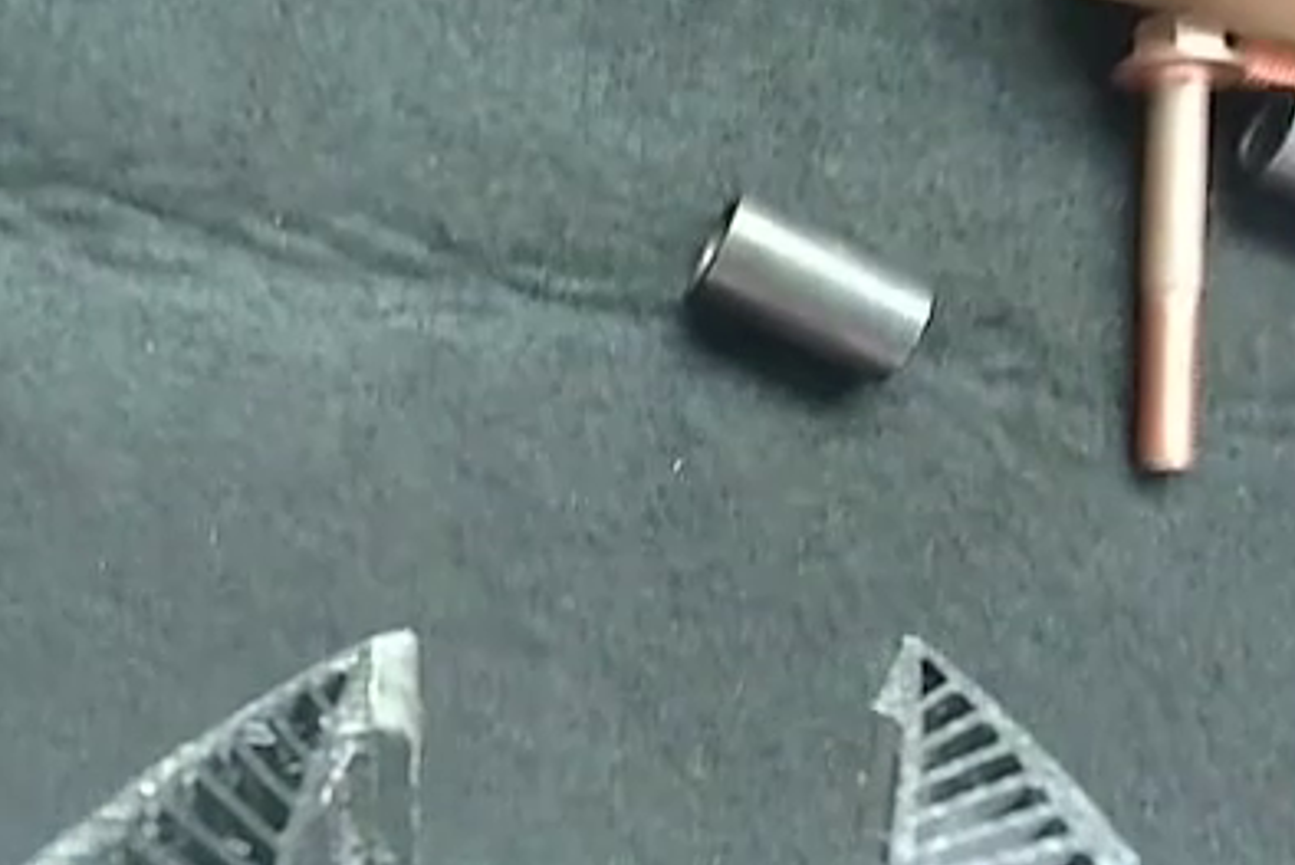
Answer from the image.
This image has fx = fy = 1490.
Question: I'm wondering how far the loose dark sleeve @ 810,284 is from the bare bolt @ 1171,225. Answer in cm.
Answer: ~7 centimeters

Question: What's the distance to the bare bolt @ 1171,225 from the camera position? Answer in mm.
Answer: ~240 millimeters

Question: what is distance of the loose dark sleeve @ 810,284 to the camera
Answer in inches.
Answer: ~9 inches

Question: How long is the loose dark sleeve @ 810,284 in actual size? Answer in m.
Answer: ~0.03 meters

